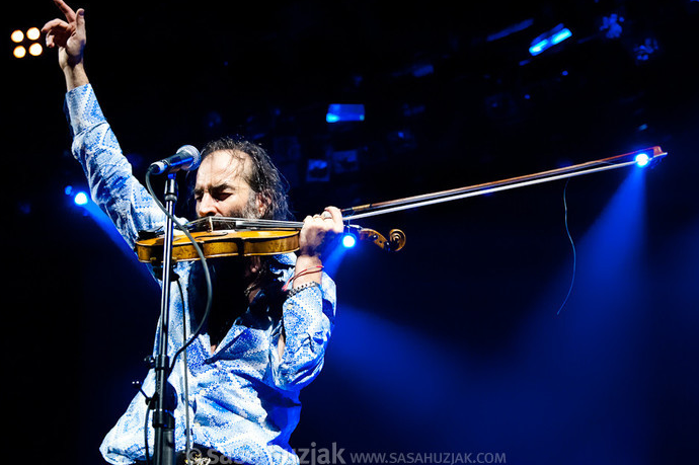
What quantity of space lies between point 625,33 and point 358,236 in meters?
2.24

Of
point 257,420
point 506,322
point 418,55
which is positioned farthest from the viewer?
point 506,322

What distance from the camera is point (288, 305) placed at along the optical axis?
1.80m

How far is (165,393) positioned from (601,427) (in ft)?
11.8

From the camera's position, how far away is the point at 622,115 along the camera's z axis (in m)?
3.77

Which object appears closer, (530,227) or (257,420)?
(257,420)

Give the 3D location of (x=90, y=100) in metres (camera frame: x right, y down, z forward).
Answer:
(-0.90, -0.46, 2.14)

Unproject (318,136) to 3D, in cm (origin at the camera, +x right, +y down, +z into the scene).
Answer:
(-20, -62, 398)

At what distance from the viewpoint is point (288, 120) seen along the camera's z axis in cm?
393

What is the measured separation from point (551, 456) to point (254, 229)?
3.05 m

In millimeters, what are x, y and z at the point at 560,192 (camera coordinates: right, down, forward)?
(1484, -278, 4388)

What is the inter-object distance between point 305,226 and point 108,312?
121 inches

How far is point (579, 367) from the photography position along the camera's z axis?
14.1 feet

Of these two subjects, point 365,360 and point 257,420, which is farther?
point 365,360

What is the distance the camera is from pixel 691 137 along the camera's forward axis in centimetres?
408

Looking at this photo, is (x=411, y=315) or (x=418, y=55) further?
(x=411, y=315)

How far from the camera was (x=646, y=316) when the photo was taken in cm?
422

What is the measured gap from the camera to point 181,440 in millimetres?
1728

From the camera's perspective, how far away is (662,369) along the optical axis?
415cm

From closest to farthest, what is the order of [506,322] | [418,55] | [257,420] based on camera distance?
[257,420], [418,55], [506,322]

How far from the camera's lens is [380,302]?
14.8 feet

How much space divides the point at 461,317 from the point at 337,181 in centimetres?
135

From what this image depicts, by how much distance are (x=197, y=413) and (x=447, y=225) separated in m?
3.09
